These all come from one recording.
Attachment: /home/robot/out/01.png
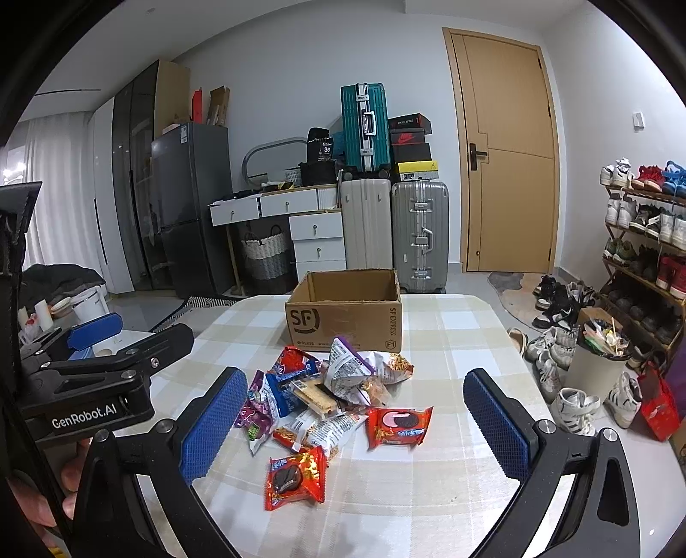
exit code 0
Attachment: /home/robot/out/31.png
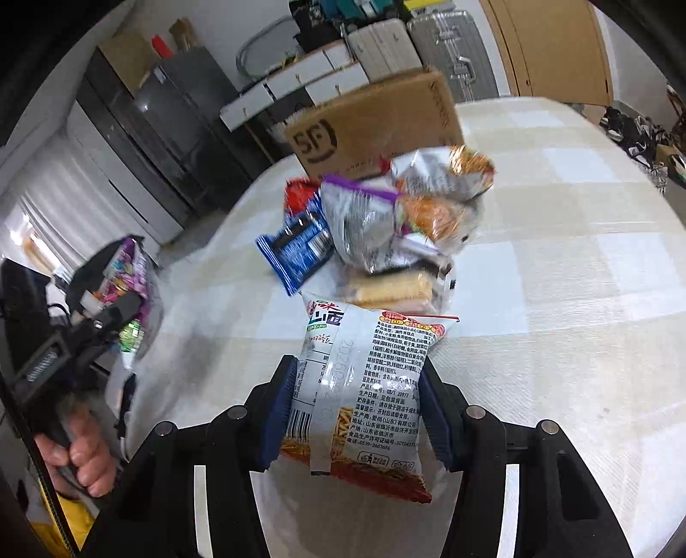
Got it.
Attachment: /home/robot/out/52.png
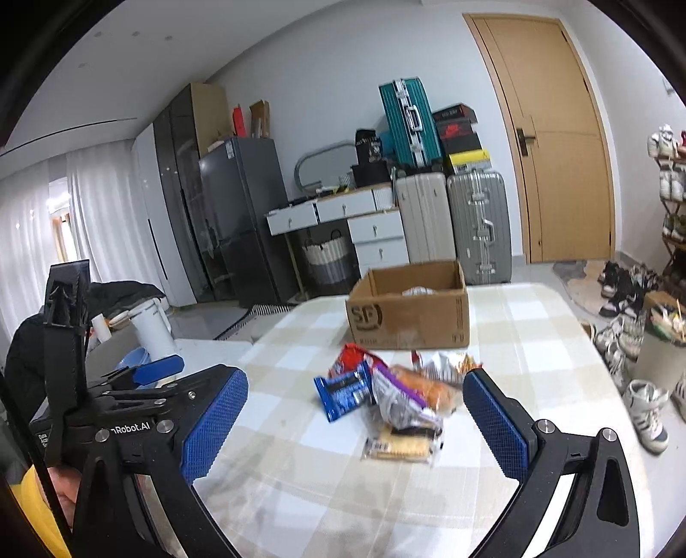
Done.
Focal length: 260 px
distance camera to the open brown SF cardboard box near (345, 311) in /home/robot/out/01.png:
0.4 m
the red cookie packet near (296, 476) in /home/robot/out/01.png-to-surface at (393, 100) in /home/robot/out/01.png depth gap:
1.4 m
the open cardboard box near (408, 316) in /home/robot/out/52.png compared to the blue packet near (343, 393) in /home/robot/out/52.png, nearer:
the blue packet
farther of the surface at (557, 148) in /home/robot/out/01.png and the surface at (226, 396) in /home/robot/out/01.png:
the surface at (557, 148) in /home/robot/out/01.png
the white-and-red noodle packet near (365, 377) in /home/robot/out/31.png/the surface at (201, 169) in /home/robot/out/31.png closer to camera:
the white-and-red noodle packet near (365, 377) in /home/robot/out/31.png
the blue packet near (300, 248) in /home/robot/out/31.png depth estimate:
0.2 m
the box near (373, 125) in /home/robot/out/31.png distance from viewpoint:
0.2 m
